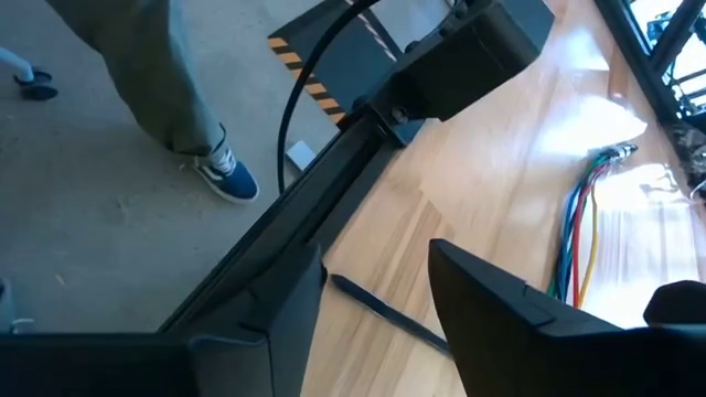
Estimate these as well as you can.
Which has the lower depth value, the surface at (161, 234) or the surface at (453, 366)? Should be the surface at (453, 366).
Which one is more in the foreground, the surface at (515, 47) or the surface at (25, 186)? The surface at (515, 47), I think.
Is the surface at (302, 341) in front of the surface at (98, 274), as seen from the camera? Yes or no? yes
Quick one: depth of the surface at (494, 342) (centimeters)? Maybe 6.8 cm.
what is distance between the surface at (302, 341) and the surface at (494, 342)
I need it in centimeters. Best guess: 4.1 cm.
